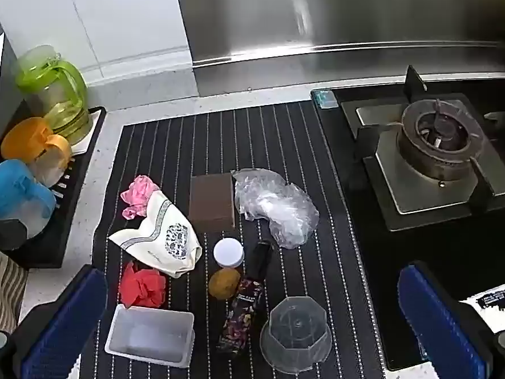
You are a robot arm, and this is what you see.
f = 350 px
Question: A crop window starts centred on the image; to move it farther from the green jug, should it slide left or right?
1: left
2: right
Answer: 2

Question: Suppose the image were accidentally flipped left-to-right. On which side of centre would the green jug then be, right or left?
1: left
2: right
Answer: 2

